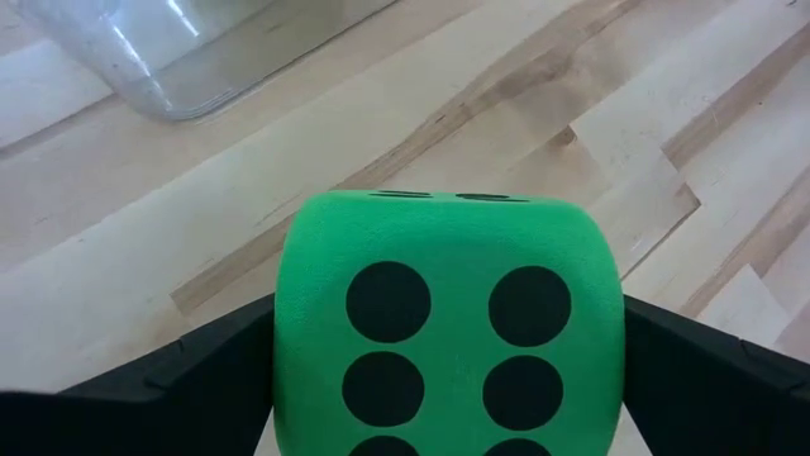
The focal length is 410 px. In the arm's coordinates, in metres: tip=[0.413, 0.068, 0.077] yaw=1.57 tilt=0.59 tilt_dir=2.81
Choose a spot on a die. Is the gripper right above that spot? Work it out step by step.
Die: pixel (448, 340)
Going straight down, the gripper lands at: (446, 303)
Gap right in the picture ~ -0.007 m
Gap up in the picture ~ -0.008 m
Picture right, in the arm's axes = (cos(yaw), sin(yaw)) = (cos(1.57), sin(1.57)) = (0.001, 1.000)
Picture up, in the arm's axes = (-sin(yaw), cos(yaw)) = (-1.000, 0.001)
Move = gap right * picture right + gap up * picture up = -0.007 * (0.001, 1.000) + (-0.008) * (-1.000, 0.001) = (0.008, -0.007) m
Goal = tip + move = (0.413, 0.068) + (0.008, -0.007) = (0.421, 0.061) m
Length of the move = sqrt(0.008**2 + (-0.007)**2) = 0.011 m
Lined up (within 0.02 m)? 0.011 < 0.02, so yes
